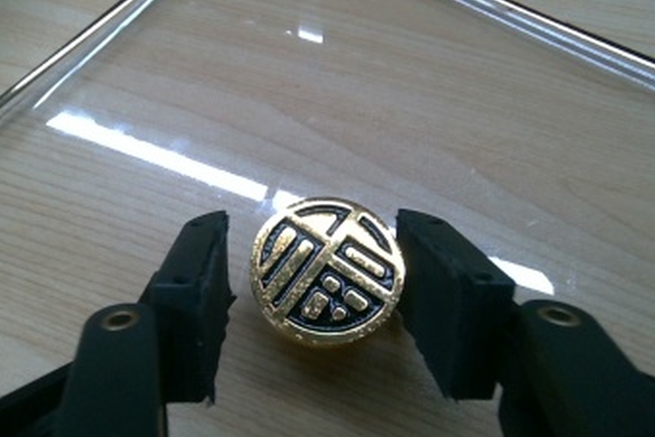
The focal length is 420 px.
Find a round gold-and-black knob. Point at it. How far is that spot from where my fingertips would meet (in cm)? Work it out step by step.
Where the fingertips would meet: at (308, 237), depth ≈ 11.2 cm
Round gold-and-black knob: at (327, 271), depth ≈ 8.2 cm
Forward = object depth - fingertip depth = 8.2 - 11.2 = -3.0 cm
Right of the fingertips ≈ 0.1 cm
Down from the fingertips ≈ 0.5 cm
Distance = √(forward² + right² + down²) = √((-3.0)² + 0.1² + 0.5²) = 3.0 cm
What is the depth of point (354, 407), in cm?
10.6
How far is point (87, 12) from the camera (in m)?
0.168
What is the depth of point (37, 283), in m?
0.123
